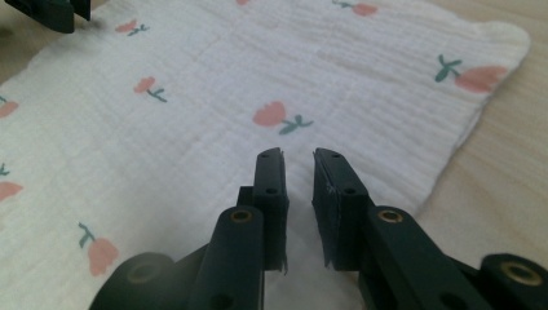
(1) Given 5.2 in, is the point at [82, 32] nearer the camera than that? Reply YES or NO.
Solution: NO
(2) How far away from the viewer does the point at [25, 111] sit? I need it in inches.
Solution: 7.2 in from the camera.
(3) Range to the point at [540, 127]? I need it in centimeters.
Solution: I'd estimate 11.3 cm.
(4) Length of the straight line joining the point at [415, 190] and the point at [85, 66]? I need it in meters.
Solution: About 0.218 m.
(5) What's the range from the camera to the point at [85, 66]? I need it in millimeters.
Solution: I'd estimate 194 mm.
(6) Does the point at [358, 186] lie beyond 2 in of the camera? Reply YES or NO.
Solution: YES
